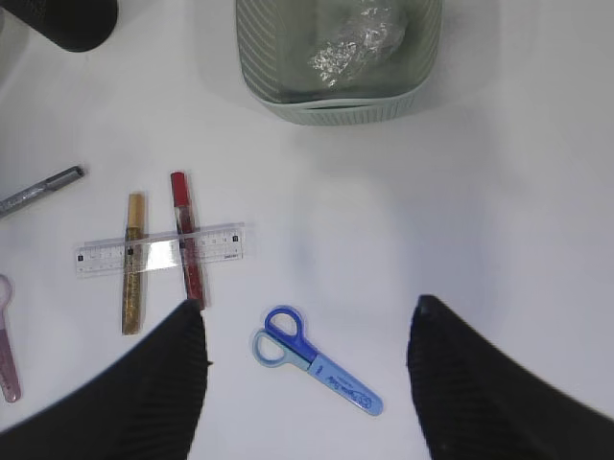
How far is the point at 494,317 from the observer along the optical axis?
1.282 ft

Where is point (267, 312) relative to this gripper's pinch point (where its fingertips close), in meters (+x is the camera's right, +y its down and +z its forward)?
(-0.036, 0.065, 0.302)

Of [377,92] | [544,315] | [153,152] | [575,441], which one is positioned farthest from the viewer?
[153,152]

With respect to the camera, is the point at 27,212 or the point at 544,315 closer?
the point at 544,315

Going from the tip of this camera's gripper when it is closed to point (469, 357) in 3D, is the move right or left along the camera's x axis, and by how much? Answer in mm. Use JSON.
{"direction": "right", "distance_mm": 31}

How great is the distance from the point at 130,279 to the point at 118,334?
0.055m

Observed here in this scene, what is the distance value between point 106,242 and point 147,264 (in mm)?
49

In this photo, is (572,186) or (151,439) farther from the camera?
(572,186)

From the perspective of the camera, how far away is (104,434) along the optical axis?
0.213ft

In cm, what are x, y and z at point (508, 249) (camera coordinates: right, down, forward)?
(16.7, 3.1, 39.6)

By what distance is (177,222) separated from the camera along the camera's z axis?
44.2cm

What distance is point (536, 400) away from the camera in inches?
2.89

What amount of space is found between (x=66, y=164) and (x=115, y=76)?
10.2cm

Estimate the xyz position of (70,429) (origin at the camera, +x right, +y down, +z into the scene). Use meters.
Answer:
(-0.033, 0.030, 0.066)

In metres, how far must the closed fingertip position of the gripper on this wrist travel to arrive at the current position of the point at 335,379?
0.302

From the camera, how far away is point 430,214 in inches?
16.16

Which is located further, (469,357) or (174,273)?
(174,273)

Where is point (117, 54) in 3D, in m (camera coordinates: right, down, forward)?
(-0.196, -0.162, 0.486)

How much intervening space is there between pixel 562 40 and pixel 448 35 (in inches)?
3.75

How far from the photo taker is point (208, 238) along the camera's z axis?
0.435 metres

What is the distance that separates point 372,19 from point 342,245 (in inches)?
7.66

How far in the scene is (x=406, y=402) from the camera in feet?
1.292

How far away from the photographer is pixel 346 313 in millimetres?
411

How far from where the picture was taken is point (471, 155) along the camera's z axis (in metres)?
0.411

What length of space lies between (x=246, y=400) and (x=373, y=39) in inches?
12.99

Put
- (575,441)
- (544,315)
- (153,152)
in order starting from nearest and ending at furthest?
(575,441), (544,315), (153,152)

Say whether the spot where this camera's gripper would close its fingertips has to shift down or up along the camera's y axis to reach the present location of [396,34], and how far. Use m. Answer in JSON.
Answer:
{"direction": "up", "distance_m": 0.173}
